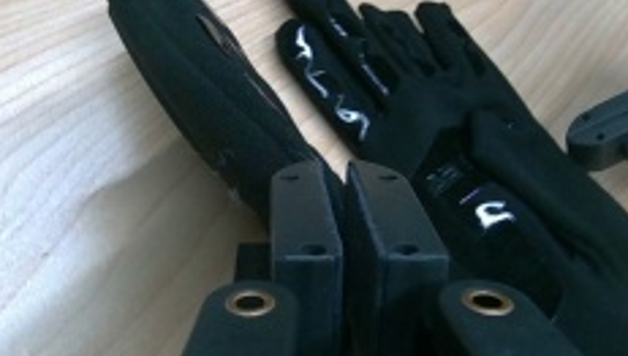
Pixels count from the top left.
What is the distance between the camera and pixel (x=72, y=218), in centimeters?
Around 16.4 cm
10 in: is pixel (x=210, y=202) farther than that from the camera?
No
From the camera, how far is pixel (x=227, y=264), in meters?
Around 0.175 m
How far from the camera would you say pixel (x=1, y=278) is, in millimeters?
Around 147 mm
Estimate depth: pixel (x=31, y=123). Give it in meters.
Around 0.175 m
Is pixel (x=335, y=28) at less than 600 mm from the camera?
Yes
